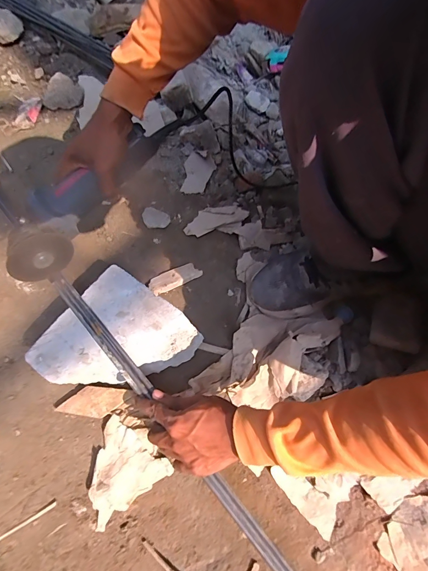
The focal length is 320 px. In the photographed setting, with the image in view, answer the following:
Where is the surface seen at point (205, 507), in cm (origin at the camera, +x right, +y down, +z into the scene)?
(-1.2, 31.1, 45.2)

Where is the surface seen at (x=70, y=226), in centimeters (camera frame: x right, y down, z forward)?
(-21.5, -8.9, 47.3)

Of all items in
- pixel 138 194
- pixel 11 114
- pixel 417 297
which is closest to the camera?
pixel 417 297

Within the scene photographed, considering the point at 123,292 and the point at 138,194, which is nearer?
the point at 123,292

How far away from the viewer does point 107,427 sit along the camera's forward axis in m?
0.485

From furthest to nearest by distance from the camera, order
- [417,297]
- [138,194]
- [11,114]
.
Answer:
[11,114], [138,194], [417,297]

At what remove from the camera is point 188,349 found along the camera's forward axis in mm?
518

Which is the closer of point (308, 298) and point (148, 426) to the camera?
point (148, 426)

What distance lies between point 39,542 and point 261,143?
2.708 ft

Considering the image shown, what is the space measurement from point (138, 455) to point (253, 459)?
0.210 meters

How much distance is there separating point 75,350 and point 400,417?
41.3 centimetres

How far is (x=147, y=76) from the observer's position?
41.0 centimetres

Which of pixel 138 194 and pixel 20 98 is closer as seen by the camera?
pixel 138 194

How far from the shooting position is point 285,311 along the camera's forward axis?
1.856 ft

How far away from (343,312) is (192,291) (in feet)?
0.893

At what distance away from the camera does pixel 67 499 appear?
45.7 cm

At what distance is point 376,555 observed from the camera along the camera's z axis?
16.95 inches

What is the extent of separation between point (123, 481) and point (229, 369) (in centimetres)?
22.0

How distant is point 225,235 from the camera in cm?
65.0

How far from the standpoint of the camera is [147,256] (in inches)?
24.56

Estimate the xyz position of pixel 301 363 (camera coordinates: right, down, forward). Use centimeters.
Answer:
(13.7, 12.3, 50.9)

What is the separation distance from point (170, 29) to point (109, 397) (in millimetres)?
516

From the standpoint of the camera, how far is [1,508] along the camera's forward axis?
456 mm
